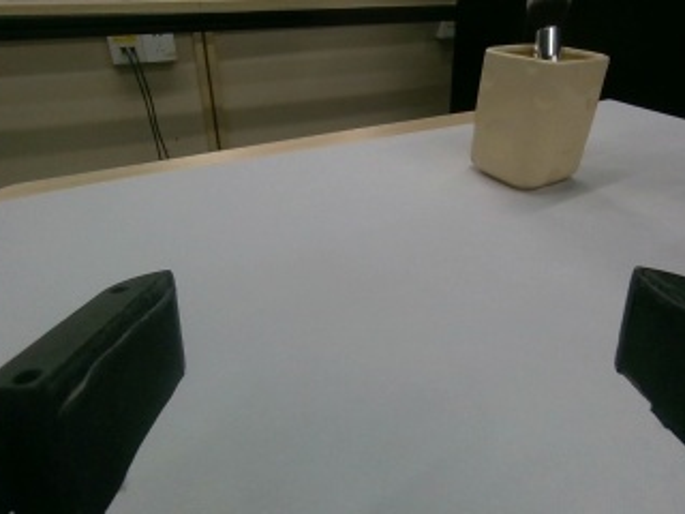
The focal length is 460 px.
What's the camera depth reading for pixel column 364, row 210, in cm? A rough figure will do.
37 cm
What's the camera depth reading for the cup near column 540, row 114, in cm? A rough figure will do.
36 cm
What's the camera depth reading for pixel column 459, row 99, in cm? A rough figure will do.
152 cm
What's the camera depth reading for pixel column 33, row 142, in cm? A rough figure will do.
125 cm
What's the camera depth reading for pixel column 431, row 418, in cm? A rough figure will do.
20 cm
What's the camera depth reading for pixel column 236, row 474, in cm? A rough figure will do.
18 cm
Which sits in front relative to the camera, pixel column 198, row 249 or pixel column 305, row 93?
pixel column 198, row 249
